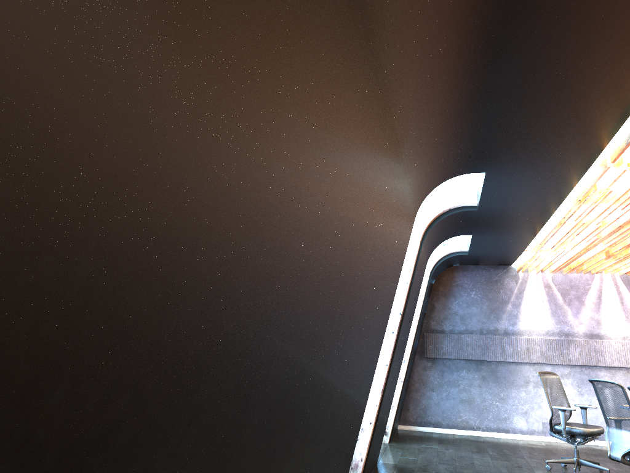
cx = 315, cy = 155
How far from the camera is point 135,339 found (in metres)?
1.00

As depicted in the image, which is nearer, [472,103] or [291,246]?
[291,246]

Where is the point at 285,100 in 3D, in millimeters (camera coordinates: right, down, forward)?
(-78, -146, 1442)

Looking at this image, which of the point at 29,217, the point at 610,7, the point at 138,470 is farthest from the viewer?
the point at 610,7

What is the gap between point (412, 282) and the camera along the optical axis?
627 cm

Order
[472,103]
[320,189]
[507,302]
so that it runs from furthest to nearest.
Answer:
[507,302], [472,103], [320,189]

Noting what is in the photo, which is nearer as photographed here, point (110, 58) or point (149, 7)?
point (110, 58)

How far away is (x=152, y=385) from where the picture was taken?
43.3 inches

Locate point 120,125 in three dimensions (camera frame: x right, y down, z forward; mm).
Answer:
(-301, -46, 836)

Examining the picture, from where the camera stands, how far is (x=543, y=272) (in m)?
10.5

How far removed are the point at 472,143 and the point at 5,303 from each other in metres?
3.98

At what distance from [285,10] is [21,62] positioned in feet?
2.51

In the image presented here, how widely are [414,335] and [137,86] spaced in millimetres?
9005

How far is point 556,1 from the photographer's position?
2552 millimetres

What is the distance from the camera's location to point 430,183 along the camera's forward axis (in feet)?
15.7

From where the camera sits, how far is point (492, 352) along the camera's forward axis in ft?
33.4

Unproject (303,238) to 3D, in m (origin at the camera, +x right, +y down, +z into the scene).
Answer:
(-0.04, 0.28, 1.86)

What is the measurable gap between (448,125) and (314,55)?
97.7 inches

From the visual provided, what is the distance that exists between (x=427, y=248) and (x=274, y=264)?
577cm

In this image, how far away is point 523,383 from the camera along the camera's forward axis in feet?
32.5

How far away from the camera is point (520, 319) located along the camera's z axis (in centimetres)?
1027

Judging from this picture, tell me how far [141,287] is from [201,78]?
0.40 metres

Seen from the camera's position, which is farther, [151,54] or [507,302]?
[507,302]
